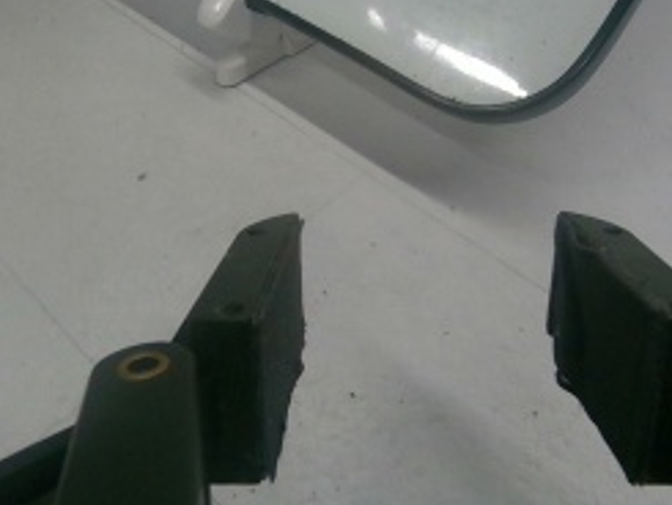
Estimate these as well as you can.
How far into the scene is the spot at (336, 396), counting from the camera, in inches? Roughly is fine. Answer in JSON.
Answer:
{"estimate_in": 6}
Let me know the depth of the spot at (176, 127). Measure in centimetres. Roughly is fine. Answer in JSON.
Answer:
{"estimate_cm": 20}
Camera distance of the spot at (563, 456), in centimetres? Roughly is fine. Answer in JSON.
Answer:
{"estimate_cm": 13}
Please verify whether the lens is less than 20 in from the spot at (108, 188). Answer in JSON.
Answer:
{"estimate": true}
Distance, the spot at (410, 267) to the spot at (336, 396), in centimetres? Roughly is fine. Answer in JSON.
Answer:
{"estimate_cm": 4}
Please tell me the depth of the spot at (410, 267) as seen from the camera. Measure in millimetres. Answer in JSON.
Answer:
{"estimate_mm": 165}
